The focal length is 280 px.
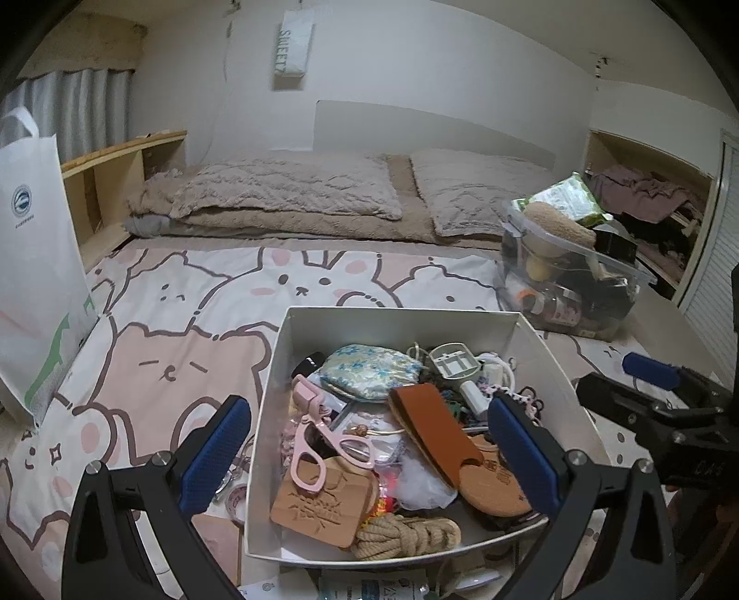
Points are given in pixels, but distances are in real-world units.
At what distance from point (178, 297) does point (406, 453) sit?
49.0cm

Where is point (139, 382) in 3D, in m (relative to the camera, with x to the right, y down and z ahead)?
(-0.331, 0.096, 0.307)

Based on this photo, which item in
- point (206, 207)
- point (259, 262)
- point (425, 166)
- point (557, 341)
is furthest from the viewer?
point (425, 166)

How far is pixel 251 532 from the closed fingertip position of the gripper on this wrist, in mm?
126

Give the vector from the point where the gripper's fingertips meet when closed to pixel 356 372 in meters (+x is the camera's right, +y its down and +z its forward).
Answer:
(-0.010, 0.022, 0.151)

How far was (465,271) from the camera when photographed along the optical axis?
657 millimetres

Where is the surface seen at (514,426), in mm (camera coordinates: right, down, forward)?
(53, 39, 86)

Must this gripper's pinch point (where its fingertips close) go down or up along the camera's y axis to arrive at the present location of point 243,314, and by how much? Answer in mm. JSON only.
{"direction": "up", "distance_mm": 38}

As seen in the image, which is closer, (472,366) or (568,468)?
(568,468)

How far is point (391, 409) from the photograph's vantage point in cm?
25.6

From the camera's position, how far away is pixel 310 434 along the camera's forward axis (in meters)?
0.248

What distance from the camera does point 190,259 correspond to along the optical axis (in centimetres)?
56.7

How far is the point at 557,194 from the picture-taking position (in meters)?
0.429

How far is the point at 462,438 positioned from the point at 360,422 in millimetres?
98

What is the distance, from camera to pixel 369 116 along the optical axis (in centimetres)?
91.6

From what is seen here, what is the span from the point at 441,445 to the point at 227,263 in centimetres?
57.0

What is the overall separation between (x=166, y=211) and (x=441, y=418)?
852 mm

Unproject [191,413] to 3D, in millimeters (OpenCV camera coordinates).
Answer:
(-224, 125, 299)

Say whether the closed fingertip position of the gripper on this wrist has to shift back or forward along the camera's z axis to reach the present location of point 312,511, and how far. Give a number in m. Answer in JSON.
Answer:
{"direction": "forward", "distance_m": 0.054}

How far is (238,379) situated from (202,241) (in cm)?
51.2

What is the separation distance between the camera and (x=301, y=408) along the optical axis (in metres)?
0.266

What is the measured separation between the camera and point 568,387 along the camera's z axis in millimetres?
246

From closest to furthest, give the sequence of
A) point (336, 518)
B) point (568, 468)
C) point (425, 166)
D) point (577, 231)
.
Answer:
point (568, 468) < point (336, 518) < point (577, 231) < point (425, 166)

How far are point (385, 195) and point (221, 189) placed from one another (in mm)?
471

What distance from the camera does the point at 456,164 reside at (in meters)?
0.878

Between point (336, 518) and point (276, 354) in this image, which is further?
point (276, 354)

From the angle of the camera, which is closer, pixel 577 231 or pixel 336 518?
pixel 336 518
